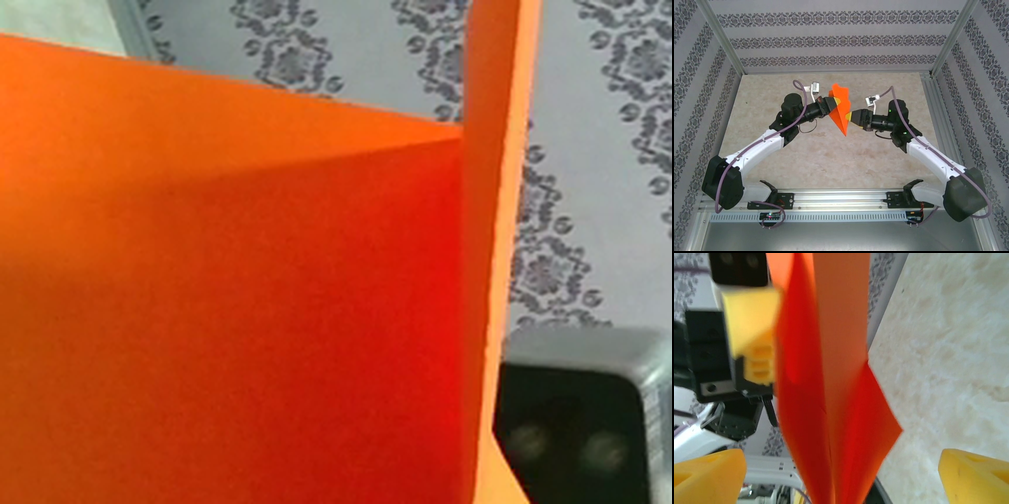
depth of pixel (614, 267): 0.665 meters
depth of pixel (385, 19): 0.736 meters
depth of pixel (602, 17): 0.664 meters
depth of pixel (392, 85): 0.735 meters
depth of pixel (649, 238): 0.656 meters
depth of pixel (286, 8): 0.770 meters
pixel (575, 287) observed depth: 0.677 meters
